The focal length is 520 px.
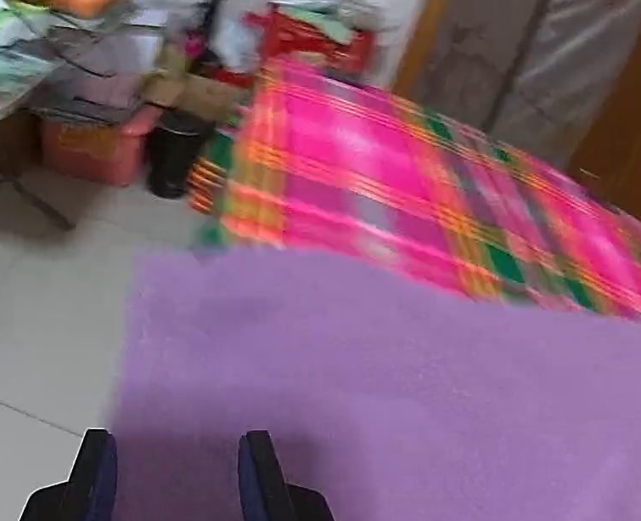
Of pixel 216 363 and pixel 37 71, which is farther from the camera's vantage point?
pixel 37 71

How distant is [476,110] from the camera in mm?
1904

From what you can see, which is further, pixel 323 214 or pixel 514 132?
pixel 514 132

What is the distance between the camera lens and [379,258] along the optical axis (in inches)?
11.57

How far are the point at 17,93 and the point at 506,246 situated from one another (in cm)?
56.8

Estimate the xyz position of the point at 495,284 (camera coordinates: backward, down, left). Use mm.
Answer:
(-324, 13, -114)

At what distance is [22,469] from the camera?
72.8 cm

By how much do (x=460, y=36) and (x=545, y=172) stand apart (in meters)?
1.411

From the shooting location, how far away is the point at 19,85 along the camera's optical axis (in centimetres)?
56.4

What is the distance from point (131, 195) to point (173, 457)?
133.6 cm

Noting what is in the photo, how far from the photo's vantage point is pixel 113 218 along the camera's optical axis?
127.3 centimetres

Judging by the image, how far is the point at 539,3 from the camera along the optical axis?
1.627 meters

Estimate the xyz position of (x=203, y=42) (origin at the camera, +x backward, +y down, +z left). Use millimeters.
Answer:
(-1459, -662, 319)

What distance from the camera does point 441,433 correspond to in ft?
0.677

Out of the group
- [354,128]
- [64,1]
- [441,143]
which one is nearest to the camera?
[354,128]

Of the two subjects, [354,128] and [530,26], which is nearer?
[354,128]

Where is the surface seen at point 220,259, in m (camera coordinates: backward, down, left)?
(-0.222, 0.000, 0.043)

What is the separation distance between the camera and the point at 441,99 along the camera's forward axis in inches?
74.22

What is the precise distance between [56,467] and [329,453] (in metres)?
0.787

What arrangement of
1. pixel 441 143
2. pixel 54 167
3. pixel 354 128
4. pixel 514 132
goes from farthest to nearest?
1. pixel 514 132
2. pixel 54 167
3. pixel 441 143
4. pixel 354 128

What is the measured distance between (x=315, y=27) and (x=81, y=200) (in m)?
0.768

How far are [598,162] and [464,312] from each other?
1.804 meters

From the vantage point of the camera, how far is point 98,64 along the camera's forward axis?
4.212ft
